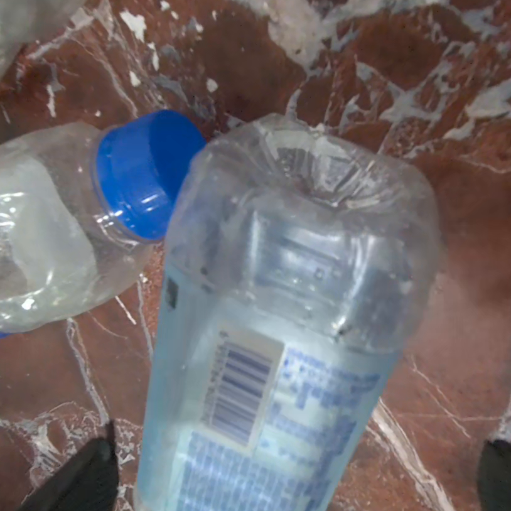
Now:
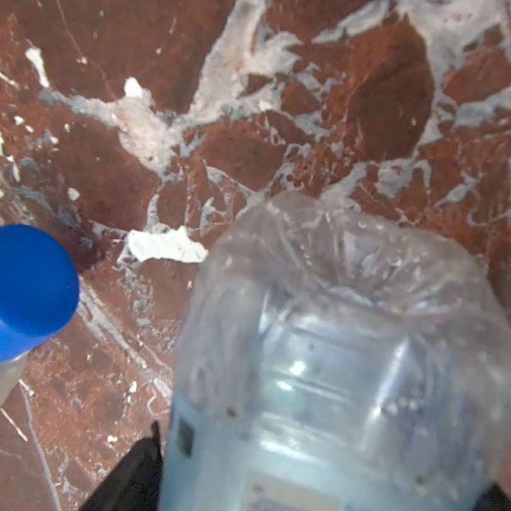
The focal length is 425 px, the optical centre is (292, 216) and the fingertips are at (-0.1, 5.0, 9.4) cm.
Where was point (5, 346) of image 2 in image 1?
[161, 221]
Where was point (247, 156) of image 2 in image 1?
[403, 53]
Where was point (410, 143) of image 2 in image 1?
out of view
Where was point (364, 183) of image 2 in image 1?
out of view
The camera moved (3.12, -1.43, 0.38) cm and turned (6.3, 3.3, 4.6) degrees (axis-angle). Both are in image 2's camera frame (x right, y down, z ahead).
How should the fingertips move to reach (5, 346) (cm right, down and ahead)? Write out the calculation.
In image 1: (161, 221)
Lens distortion: small
Corrected for the turn = (161, 221) rotated by (-6.3, -3.3, -4.6) degrees = (135, 280)
Parallax in x = 135 - 5 = 130 px
Pixels from centre = 135 - 292 = -157 px
Depth = (focal length · move right - pixels from centre · move ahead) / parallax = (425 · 3.12 - (-157) · 0.38) / 130 = (1326 - (-59.66)) / 130 = 1385.66 / 130 = 10.7 cm
Right of the camera ≈ -7.2 cm
Down from the camera ≈ 3.1 cm
From the fingertips = (right, down, depth) - fingertips = (-7.2, 3.1, 10.7) - (-0.1, 5.0, 9.4) = (-7.1, -1.9, 1.3) cm
Would the fingertips close on that exact spot? no
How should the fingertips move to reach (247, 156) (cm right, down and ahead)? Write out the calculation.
In image 1: (403, 53)
Lens distortion: small
Corrected for the turn = (403, 53) rotated by (-6.3, -3.3, -4.6) degrees = (363, 99)
Parallax in x = 363 - 247 = 116 px
Pixels from centre = 363 - 292 = 71 px
Depth = (focal length · move right - pixels from centre · move ahead) / parallax = (425 · 3.12 - 71 · 0.38) / 116 = (1326 - 26.98) / 116 = 1299.02 / 116 = 11.2 cm
Right of the camera = (x - centre x) · depth / focal length = (247 - 292) · 11.2 / 425 = -1.2 cm
Down from the camera = (y - centre y) · depth / focal length = (156 - 216) · 11.2 / 425 = -1.6 cm
From the fingertips = (right, down, depth) - fingertips = (-1.2, -1.6, 11.2) - (-0.1, 5.0, 9.4) = (-1.1, -6.6, 1.8) cm
Would the fingertips close on that exact spot? no
